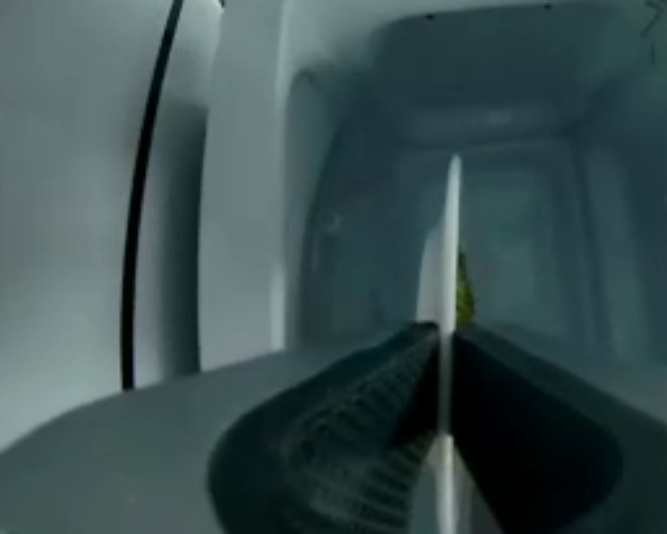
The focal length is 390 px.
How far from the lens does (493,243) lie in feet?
0.944

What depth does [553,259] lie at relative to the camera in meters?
0.274

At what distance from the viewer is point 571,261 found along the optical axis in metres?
0.267

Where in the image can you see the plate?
(452, 256)

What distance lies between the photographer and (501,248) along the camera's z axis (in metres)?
0.286

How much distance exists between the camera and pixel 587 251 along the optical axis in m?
0.256

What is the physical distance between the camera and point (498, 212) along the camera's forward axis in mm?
285

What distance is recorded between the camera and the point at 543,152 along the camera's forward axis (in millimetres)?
267
